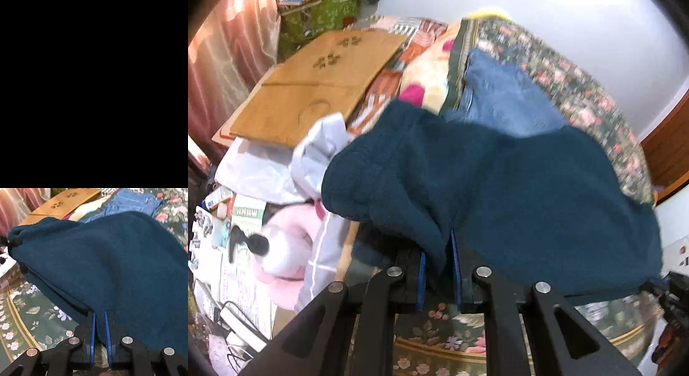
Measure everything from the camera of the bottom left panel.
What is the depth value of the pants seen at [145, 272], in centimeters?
About 16.6 centimeters.
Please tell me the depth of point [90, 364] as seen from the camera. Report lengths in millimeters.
About 65 millimeters.
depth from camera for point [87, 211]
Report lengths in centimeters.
About 45.6 centimeters.
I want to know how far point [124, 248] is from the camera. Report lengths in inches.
About 7.7 inches.
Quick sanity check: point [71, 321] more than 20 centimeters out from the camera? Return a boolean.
False
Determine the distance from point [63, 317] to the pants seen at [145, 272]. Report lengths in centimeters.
About 11.6 centimeters.
